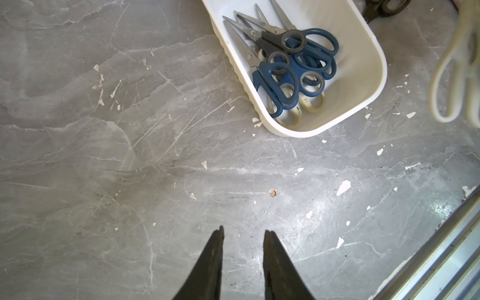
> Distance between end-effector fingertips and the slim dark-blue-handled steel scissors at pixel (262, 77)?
About 19.7 centimetres
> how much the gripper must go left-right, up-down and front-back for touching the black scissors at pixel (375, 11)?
22.1 centimetres right; 14.8 centimetres up; 27.4 centimetres forward
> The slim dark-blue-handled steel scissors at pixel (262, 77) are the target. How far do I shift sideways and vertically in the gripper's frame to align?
3.0 centimetres right; 6.2 centimetres up
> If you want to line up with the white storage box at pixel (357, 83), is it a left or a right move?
Right
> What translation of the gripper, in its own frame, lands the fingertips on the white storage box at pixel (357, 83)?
15.5 centimetres right; 5.6 centimetres up; 17.1 centimetres forward
